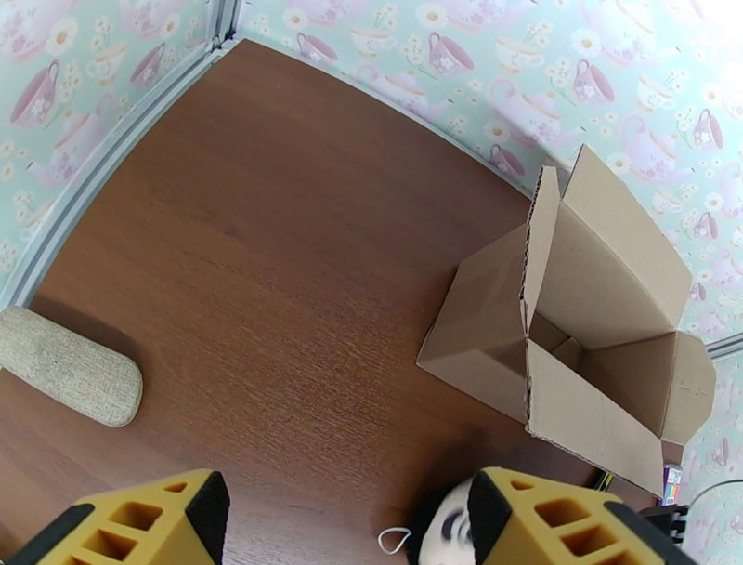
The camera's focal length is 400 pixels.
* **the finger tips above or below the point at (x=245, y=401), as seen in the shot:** Below
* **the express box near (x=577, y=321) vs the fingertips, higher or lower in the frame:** Higher
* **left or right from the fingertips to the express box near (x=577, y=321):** Right
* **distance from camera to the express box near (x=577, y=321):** 16.6 inches
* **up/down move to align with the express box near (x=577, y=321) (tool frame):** 5.5 inches down
